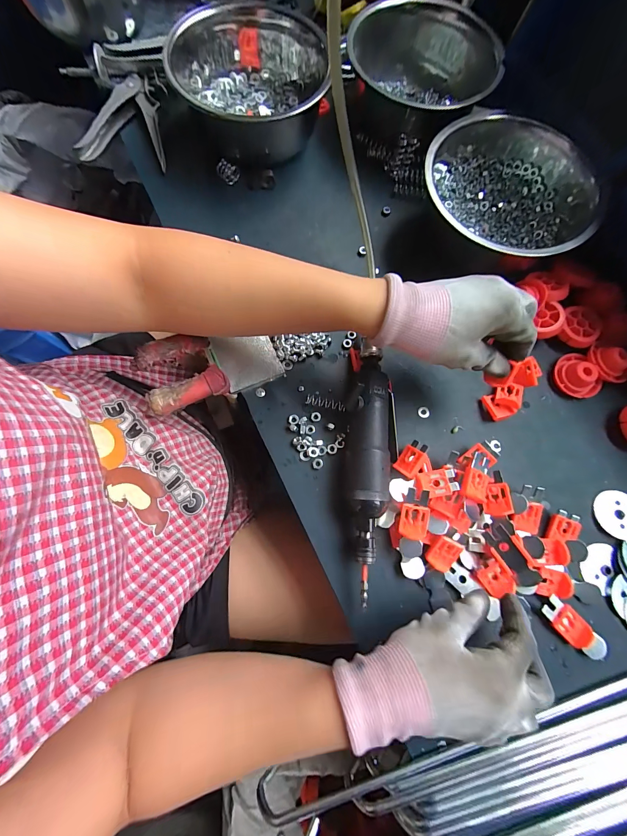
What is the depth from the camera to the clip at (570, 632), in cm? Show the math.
Edge pixels: (546, 602), (604, 659)
Physical size across the line of sight ≈ 7.4 cm
Size in the image = sqrt((604 - 546)^2 + (659 - 602)^2) = 81 px
Focal length ≈ 310 px
Depth = focal length * physical size / size in the image = 310 * 7.4 / 81 = 28.3 cm
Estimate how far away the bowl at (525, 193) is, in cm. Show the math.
Edge pixels: (425, 185), (602, 185)
Physical size across the line of sight ≈ 18.9 cm
Size in the image = 602 - 425 = 177 px
Depth = focal length * physical size / size in the image = 310 * 18.9 / 177 = 33.1 cm
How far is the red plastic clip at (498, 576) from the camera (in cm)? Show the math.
Edge pixels: (484, 551), (515, 590)
Physical size across the line of sight ≈ 4.7 cm
Size in the image = sqrt((515 - 484)^2 + (590 - 551)^2) = 50 px
Depth = focal length * physical size / size in the image = 310 * 4.7 / 50 = 29.1 cm
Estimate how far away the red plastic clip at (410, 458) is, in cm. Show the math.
Edge pixels: (392, 466), (427, 449)
Physical size across the line of sight ≈ 3.8 cm
Size in the image = sqrt((427 - 392)^2 + (466 - 449)^2) = 39 px
Depth = focal length * physical size / size in the image = 310 * 3.8 / 39 = 30.2 cm
